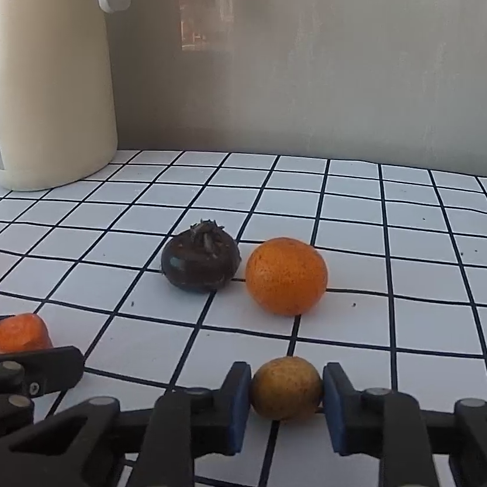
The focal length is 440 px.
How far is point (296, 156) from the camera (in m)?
0.439
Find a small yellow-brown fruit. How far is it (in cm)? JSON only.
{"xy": [286, 388], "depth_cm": 13.7}
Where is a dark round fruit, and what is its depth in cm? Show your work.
Location: (200, 259)
Edges: (167, 280), (235, 241)
Size in pixels = sqrt((235 - 167)^2 + (280 - 241)^2) = 78 px
Real size: about 4.2 cm
Depth = focal length * real size / size in pixels = 440 * 4.2 / 78 = 23.7 cm
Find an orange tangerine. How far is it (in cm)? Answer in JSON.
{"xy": [286, 276], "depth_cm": 20.4}
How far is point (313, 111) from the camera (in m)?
0.412
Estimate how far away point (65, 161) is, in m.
0.341
